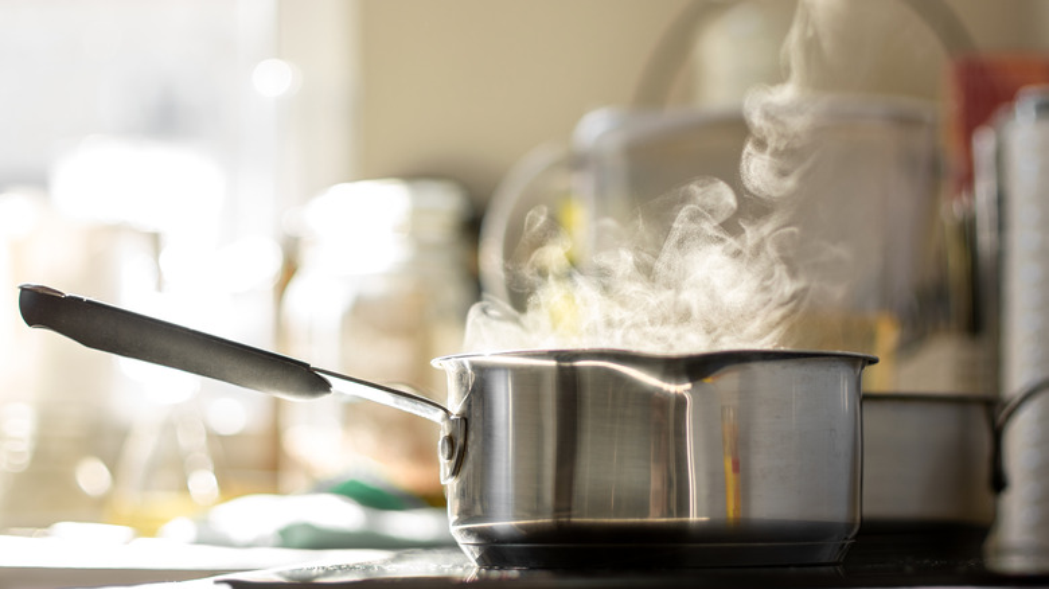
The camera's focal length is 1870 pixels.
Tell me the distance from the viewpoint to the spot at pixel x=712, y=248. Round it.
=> It's roughly 38 inches from the lens.
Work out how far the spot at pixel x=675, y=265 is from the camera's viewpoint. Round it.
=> 38 inches from the camera.
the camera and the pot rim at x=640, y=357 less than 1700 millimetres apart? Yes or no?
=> yes
